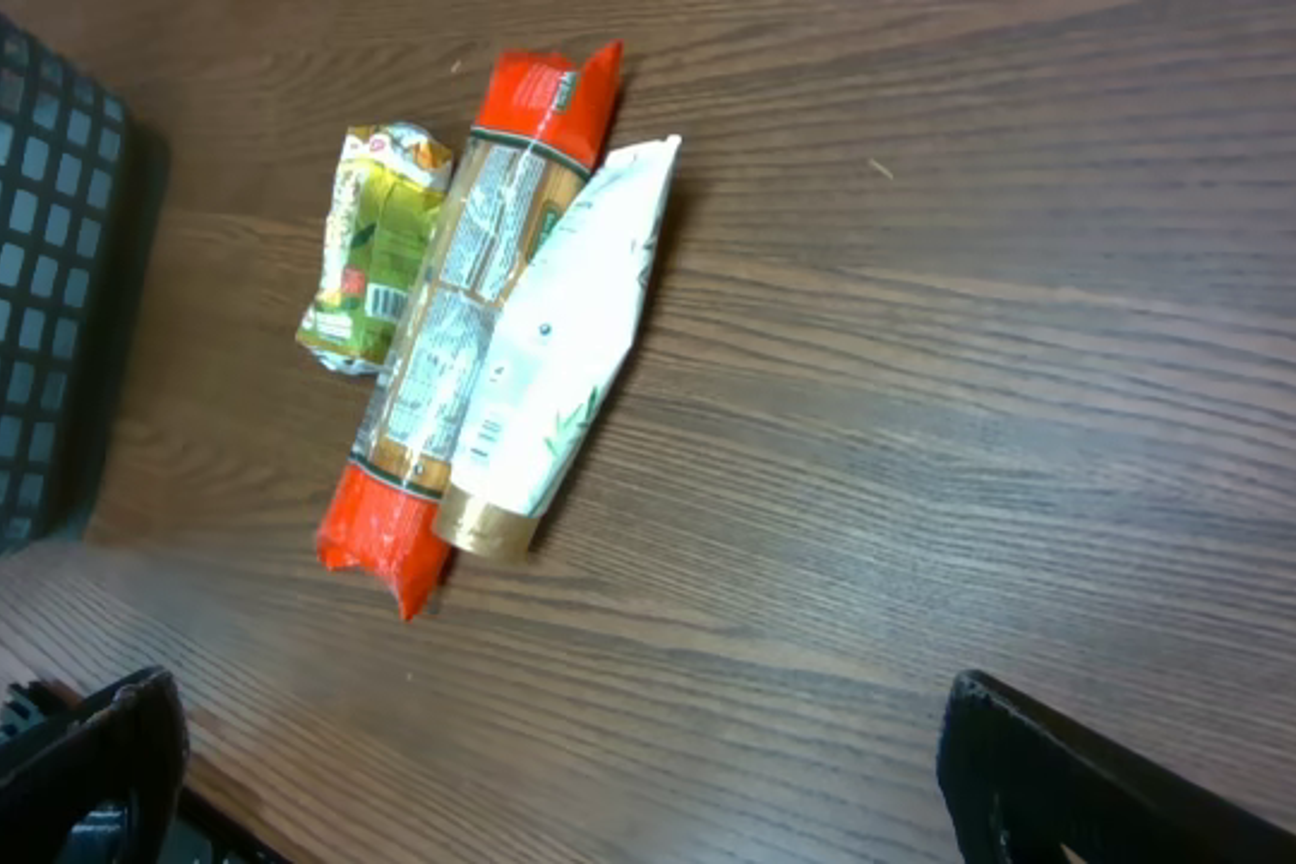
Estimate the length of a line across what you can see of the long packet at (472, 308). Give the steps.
True size ~ 27.4 cm
Edge pixels: (373, 572), (567, 61)
Apparent size = sqrt((567 - 373)**2 + (572 - 61)**2) = 547 px
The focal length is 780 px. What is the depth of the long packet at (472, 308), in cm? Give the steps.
Depth = focal length * true size / apparent size = 780 * 27.4 / 547 = 39.1 cm
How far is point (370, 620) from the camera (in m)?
0.44
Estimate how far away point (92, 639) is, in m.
0.56
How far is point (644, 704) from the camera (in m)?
0.35
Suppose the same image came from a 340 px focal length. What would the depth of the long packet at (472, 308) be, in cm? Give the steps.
Depth = focal length * true size / apparent size = 340 * 27.4 / 547 = 17.0 cm
